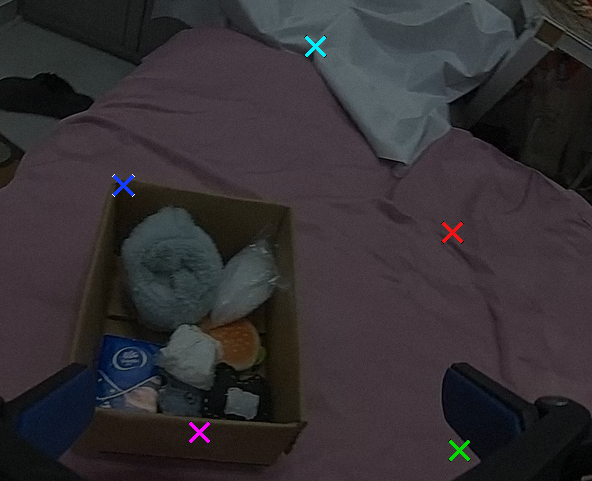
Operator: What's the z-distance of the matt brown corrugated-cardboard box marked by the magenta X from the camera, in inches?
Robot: 13.1
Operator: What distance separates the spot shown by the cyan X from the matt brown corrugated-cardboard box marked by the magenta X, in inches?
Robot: 26.6
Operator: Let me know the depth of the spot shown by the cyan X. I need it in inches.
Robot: 32.7
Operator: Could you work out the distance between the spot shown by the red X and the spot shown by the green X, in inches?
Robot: 11.6
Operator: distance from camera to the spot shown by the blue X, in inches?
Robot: 17.1
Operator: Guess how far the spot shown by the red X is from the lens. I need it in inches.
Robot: 25.7
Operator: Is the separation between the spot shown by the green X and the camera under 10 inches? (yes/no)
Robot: no
